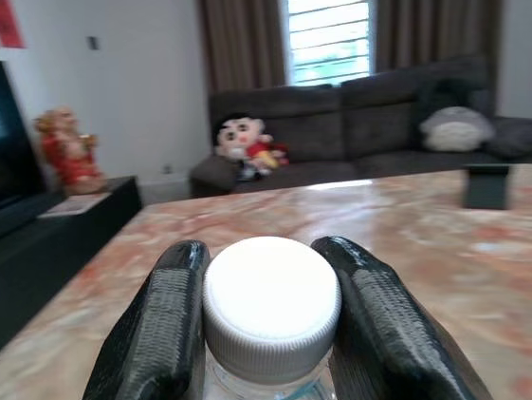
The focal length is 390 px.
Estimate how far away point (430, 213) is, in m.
0.636
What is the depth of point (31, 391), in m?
0.385
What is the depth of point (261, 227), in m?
0.703
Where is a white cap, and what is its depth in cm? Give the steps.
Pixel: (271, 291)
Opposite edges: (272, 237), (272, 384)
Span in pixels = 384 − 237 = 147 px
True span ≈ 3.2 cm
Distance = focal length × true span ÷ span in pixels = 390 × 3.2 ÷ 147 = 8.5 cm
